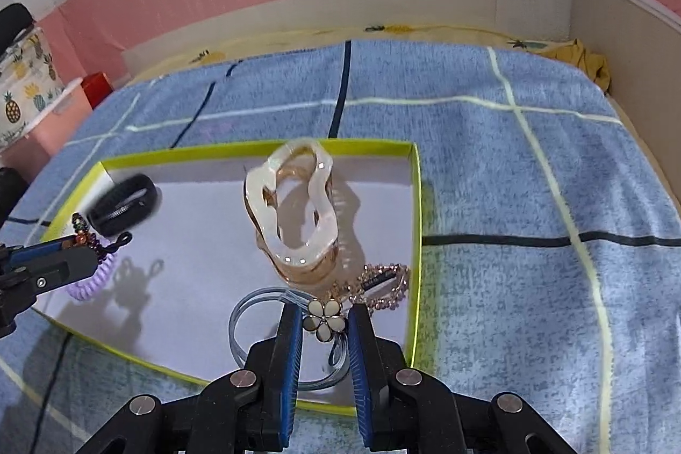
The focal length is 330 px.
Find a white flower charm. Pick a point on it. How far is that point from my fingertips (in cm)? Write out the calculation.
Where the fingertips would meet: at (324, 323), depth ≈ 12.9 cm
White flower charm: at (322, 321), depth ≈ 12.2 cm
Forward = object depth − fingertip depth = 12.2 − 12.9 = -0.7 cm
Right of the fingertips ≈ -0.1 cm
Down from the fingertips ≈ -0.3 cm
Total distance = √(forward² + right² + down²) = √((-0.7)² + (-0.1)² + (-0.3)²) = 0.8 cm
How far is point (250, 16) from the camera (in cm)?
111.2
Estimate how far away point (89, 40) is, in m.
1.230
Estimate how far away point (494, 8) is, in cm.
87.3
